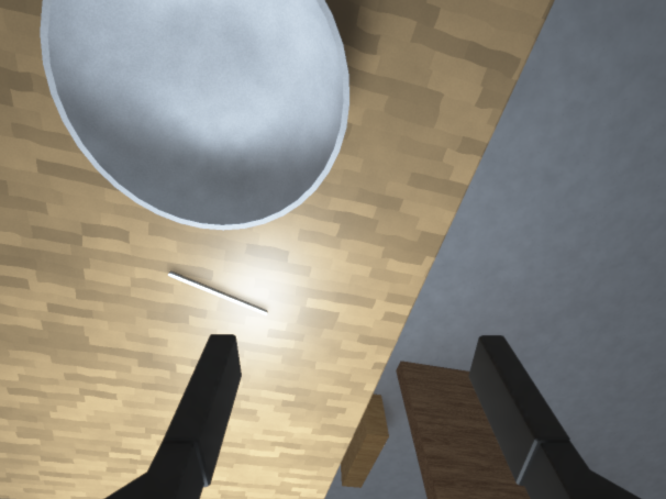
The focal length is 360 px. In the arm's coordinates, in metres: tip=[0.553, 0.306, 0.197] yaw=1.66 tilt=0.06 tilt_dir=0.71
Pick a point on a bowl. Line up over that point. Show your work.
Bowl: pixel (201, 101)
Where the gripper would land: (336, 203)
Gap right in the image ≈ -0.076 m
Gap up in the image ≈ 0.060 m
Image right, in the arm's axes = (cos(yaw), sin(yaw)) = (cos(1.66), sin(1.66)) = (-0.089, 0.996)
Image up, in the arm's axes = (-sin(yaw), cos(yaw)) = (-0.996, -0.089)
Move = gap right × image right + gap up × image up = -0.076 × (-0.089, 0.996) + 0.060 × (-0.996, -0.089) = (-0.053, -0.081) m
New position = tip + move = (0.553, 0.306) + (-0.053, -0.081) = (0.500, 0.225) m
Length of the move = √((-0.053)² + (-0.081)²) = 0.097 m
Lined up already (within 0.02 m)? 0.097 ≥ 0.02, so no
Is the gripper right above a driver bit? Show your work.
Driver bit: pixel (217, 292)
Where the gripper would land: (336, 203)
Gap right in the image ≈ -0.088 m
Gap up in the image ≈ -0.069 m
Image right, in the arm's axes = (cos(yaw), sin(yaw)) = (cos(1.66), sin(1.66)) = (-0.089, 0.996)
Image up, in the arm's axes = (-sin(yaw), cos(yaw)) = (-0.996, -0.089)
Move = gap right × image right + gap up × image up = -0.088 × (-0.089, 0.996) + (-0.069) × (-0.996, -0.089) = (0.077, -0.082) m
New position = tip + move = (0.553, 0.306) + (0.077, -0.082) = (0.630, 0.224) m
Length of the move = √(0.077² + (-0.082)²) = 0.112 m
Lined up (within 0.02 m)? 0.112 ≥ 0.02, so no
